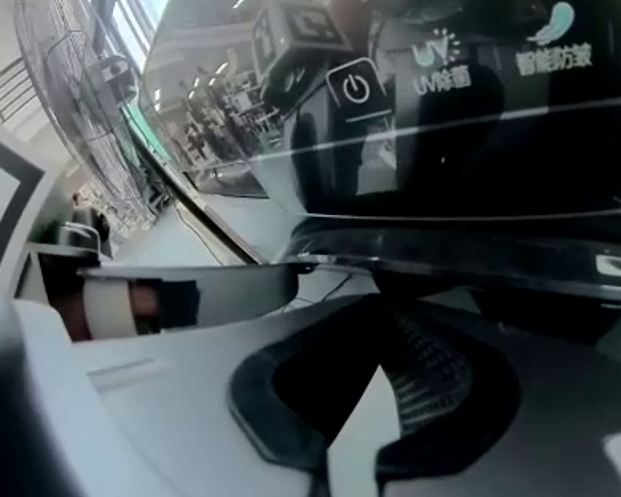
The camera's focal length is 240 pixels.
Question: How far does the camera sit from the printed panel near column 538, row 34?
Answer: Roughly 2.2 centimeters

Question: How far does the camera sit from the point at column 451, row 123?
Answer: Roughly 5.5 centimeters

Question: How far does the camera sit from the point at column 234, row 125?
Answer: Roughly 12.2 centimeters

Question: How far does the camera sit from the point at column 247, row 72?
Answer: Roughly 8.5 centimeters

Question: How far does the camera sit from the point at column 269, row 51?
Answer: Roughly 7.0 centimeters

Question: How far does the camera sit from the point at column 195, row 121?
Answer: Roughly 15.0 centimeters

